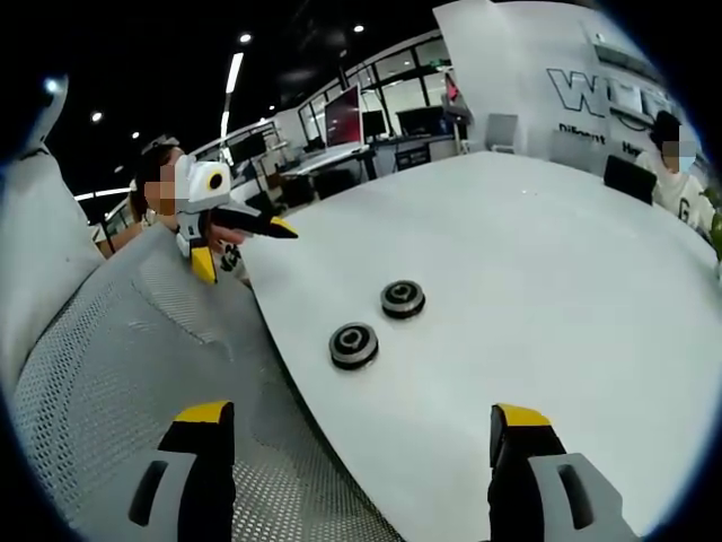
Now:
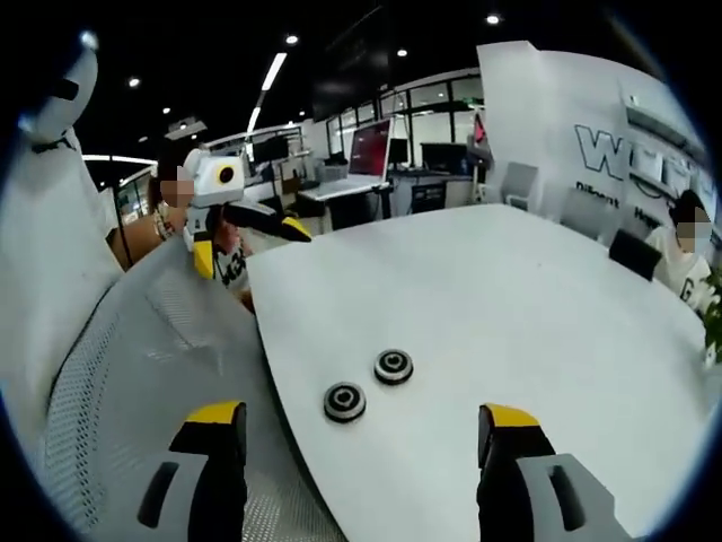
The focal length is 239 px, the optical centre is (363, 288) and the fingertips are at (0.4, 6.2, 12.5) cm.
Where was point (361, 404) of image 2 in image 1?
[372, 342]
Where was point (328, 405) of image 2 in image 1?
[335, 351]
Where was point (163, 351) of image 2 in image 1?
[147, 321]
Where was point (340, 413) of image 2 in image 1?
[349, 357]
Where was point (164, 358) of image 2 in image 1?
[147, 326]
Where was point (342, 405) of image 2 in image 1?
[350, 347]
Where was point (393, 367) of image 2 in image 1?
[401, 298]
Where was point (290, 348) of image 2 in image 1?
[289, 306]
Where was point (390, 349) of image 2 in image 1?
[396, 281]
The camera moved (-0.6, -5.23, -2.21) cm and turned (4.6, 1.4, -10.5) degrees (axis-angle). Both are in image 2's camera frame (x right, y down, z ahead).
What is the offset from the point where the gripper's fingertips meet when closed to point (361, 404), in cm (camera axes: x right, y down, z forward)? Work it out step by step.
In image 1: (372, 342)
Lens distortion: too large to triangulate
Depth ≈ 21.2 cm
Right of the camera ≈ -0.2 cm
Down from the camera ≈ 11.2 cm
From the fingertips = (right, down, depth) - fingertips = (-0.2, 11.2, 21.2) - (0.4, 6.2, 12.5) = (-0.6, 5.0, 8.7) cm
Would the fingertips close on that exact spot? no
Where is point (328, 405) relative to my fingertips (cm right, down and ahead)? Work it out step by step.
In image 1: (335, 351)
Lens distortion: too large to triangulate
Depth ≈ 21.3 cm
Right of the camera ≈ -3.4 cm
Down from the camera ≈ 11.6 cm
From the fingertips = (right, down, depth) - fingertips = (-3.4, 11.6, 21.3) - (0.4, 6.2, 12.5) = (-3.8, 5.4, 8.8) cm
Would the fingertips close on that exact spot? no
